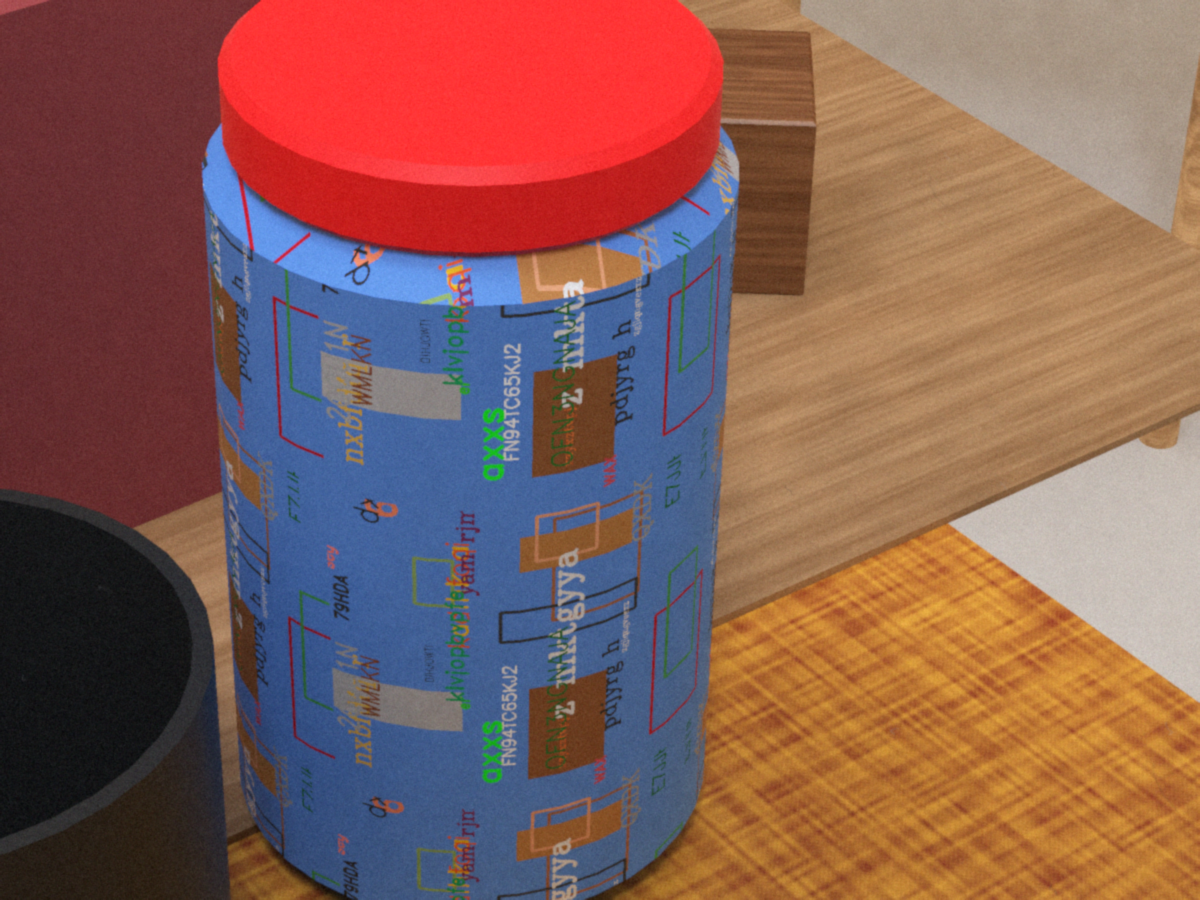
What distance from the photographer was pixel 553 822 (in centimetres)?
47.6

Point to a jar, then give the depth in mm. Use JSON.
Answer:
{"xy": [471, 432], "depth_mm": 427}

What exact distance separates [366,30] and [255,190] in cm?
3.4

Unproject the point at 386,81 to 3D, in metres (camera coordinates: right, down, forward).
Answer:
(-0.032, -0.055, 0.428)

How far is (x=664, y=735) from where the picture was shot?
0.48 m

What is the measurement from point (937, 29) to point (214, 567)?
2079 mm

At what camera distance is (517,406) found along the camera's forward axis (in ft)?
1.40

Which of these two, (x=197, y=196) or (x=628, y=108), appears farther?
(x=197, y=196)

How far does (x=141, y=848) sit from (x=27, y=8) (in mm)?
174

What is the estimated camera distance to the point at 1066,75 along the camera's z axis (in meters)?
2.51

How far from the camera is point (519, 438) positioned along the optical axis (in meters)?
0.43

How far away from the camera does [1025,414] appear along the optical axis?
0.62m

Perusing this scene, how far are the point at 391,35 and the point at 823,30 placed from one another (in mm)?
348

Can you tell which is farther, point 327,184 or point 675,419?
point 675,419

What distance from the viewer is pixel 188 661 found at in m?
0.43

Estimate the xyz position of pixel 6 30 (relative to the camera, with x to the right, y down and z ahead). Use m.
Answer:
(-0.105, -0.074, 0.507)

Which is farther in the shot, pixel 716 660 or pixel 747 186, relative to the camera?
pixel 747 186

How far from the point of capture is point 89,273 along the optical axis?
1.786 ft
